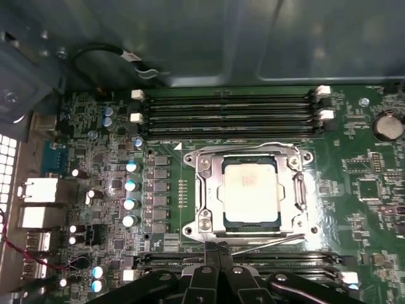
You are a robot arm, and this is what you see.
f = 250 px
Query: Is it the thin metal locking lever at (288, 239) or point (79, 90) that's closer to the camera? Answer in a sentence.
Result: In this photo, of the thin metal locking lever at (288, 239) and point (79, 90), the one closer to the camera is the thin metal locking lever at (288, 239).
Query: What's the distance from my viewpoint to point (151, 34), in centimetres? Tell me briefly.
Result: The camera is separated from point (151, 34) by 15.8 cm.
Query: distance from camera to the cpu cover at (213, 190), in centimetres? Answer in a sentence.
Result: From the lens, the cpu cover at (213, 190) is about 18.9 cm away.
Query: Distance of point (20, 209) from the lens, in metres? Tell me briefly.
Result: The distance between the lens and point (20, 209) is 0.169 m.
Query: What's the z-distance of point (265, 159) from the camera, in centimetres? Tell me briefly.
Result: The z-distance from the camera to point (265, 159) is 19.7 cm.
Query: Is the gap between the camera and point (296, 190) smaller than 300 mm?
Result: yes
